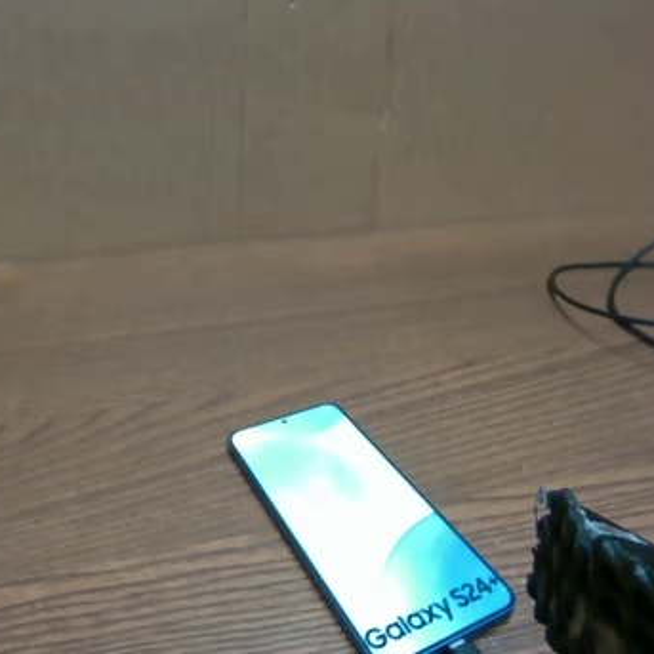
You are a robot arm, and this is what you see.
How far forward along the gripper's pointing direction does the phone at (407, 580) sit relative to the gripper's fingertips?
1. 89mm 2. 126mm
2

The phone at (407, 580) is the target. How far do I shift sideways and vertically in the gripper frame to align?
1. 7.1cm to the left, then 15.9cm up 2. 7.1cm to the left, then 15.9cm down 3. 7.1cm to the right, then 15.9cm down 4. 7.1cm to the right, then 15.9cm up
3

